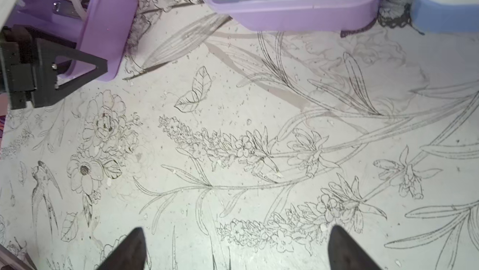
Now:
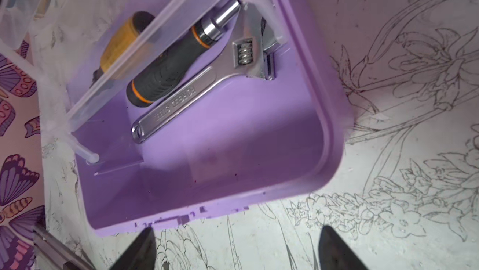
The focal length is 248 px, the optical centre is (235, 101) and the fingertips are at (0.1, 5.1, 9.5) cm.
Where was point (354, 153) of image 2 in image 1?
[262, 195]
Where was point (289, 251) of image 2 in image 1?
[213, 259]
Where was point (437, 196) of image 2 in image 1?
[301, 227]
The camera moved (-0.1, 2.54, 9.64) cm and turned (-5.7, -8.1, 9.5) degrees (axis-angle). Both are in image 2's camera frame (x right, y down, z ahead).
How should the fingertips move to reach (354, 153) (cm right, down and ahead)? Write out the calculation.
Same point in image 1: (262, 195)
Lens distortion: small
Corrected for the turn = (262, 195) rotated by (5.7, 8.1, -9.5) degrees = (310, 162)
Parallax in x = 310 - 354 = -44 px
Pixels from centre = 310 - 235 = 75 px
Depth = (focal length · move right - pixels from centre · move ahead) / parallax = (248 · (-0.1) - 75 · 9.64) / (-44) = (-24.8 - 723) / (-44) = -747.8 / (-44) = 17.0 cm
Right of the camera ≈ 8.2 cm
Down from the camera ≈ 3.4 cm
From the fingertips = (right, down, depth) - fingertips = (8.2, 3.4, 17.0) - (0.1, 5.1, 9.5) = (8.1, -1.7, 7.5) cm
Would the fingertips close on that exact spot? no
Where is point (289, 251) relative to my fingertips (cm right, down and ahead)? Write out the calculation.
Same point in image 1: (213, 259)
Lens distortion: small, but non-square pixels can throw off triangulation
Depth by eye ≈ 19.8 cm
Right of the camera ≈ 4.3 cm
Down from the camera ≈ 11.2 cm
From the fingertips = (right, down, depth) - fingertips = (4.3, 11.2, 19.8) - (0.1, 5.1, 9.5) = (4.2, 6.1, 10.3) cm
Would the fingertips close on that exact spot? no
